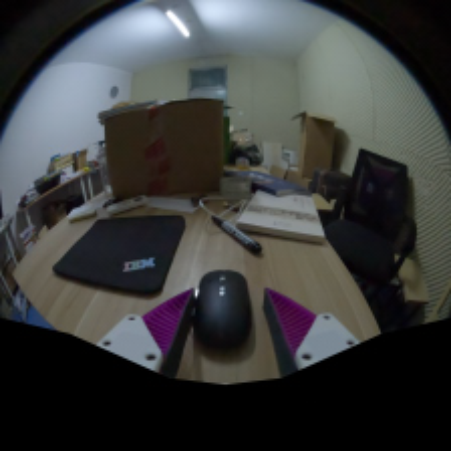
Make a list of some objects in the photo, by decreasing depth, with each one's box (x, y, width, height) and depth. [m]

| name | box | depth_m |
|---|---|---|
| brown cardboard box | [286, 167, 26, 22] | 2.241 |
| brown cardboard box | [292, 111, 42, 68] | 1.568 |
| blue book | [223, 171, 87, 26] | 0.532 |
| brown cardboard box | [105, 99, 118, 100] | 0.488 |
| white book | [68, 203, 29, 18] | 0.485 |
| white book | [236, 191, 90, 51] | 0.361 |
| black marker pen | [211, 215, 51, 39] | 0.341 |
| black mouse pad | [52, 215, 133, 79] | 0.264 |
| black computer mouse | [193, 270, 59, 78] | 0.141 |

